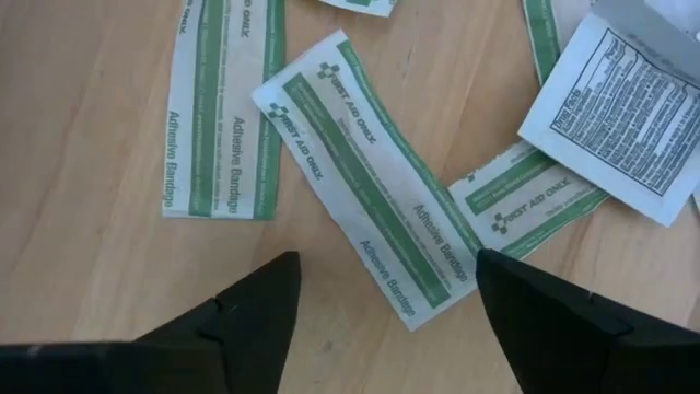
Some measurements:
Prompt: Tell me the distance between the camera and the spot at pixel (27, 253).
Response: 4.2 in from the camera.

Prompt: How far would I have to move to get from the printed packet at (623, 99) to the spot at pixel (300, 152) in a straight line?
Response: About 3.9 in, straight-line.

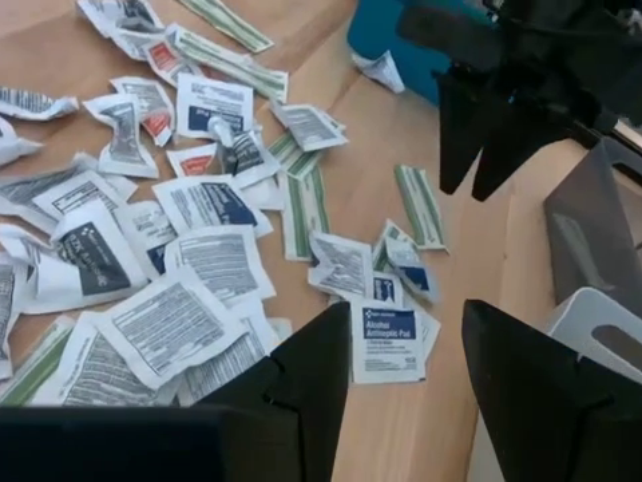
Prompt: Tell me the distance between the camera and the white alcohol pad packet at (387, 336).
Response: 10.1 in from the camera.

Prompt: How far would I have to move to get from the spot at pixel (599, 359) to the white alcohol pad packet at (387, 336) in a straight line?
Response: About 5.8 in, straight-line.

